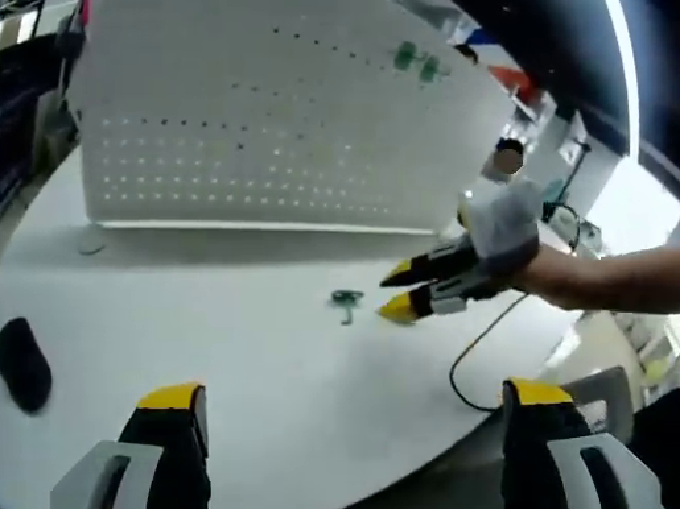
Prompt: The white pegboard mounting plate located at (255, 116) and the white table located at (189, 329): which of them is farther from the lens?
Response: The white pegboard mounting plate

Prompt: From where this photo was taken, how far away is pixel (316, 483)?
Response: About 17.7 cm

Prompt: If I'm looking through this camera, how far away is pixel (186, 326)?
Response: About 25.2 cm

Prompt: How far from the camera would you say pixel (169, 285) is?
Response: About 28.0 cm

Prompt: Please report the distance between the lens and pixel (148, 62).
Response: About 19.5 cm

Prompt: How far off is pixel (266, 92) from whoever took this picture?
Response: About 28.7 cm

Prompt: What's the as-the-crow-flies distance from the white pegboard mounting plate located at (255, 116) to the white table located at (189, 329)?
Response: About 25.4 cm

